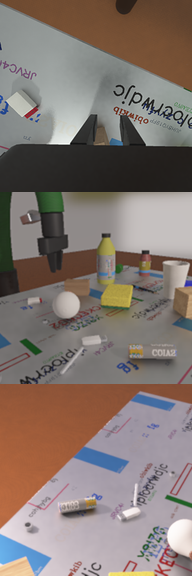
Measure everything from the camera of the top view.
1. How far apart sideways are the gripper tips and the plug at pixel [22, 104], and in what direction?
(A) 114 mm right
(B) 114 mm left
B
2. how far is the plug at pixel [22, 104] in front of gripper along the direction its pointing
(A) 44 mm
(B) 71 mm
A
